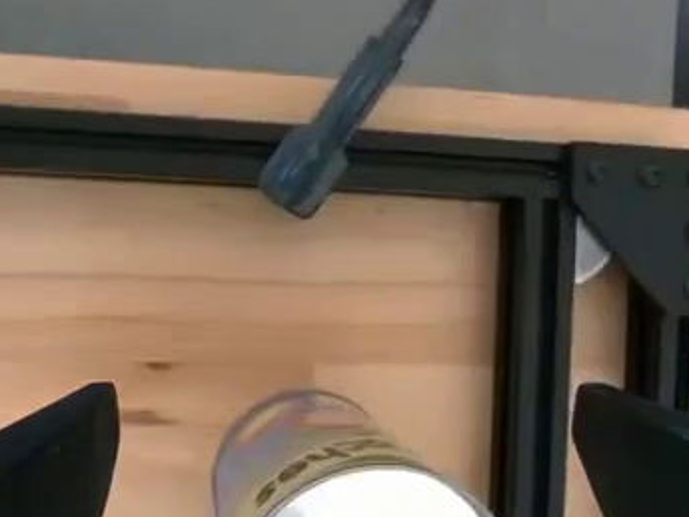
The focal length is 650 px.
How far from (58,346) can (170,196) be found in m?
0.07

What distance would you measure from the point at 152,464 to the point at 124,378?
0.111 ft

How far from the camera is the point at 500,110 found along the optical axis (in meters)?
0.26

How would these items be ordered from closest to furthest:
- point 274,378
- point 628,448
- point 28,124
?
point 628,448, point 28,124, point 274,378

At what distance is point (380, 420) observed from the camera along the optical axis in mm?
253

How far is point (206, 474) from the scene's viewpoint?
0.24 m

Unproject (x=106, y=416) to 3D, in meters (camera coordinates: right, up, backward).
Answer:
(-0.037, -0.024, -0.096)

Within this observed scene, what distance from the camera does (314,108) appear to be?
25.2cm

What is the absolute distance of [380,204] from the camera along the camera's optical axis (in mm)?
259

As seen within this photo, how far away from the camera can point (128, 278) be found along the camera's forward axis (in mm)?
237

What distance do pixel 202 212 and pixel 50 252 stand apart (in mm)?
58

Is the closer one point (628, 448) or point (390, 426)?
point (628, 448)

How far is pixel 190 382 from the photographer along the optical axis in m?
0.24

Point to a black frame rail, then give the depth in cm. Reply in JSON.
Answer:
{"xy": [520, 334], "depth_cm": 25.5}

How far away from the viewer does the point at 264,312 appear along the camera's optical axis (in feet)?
0.81

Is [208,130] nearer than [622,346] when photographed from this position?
Yes

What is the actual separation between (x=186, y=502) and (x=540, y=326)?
152 millimetres

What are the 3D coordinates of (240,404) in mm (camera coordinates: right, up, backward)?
(-40, -56, -242)
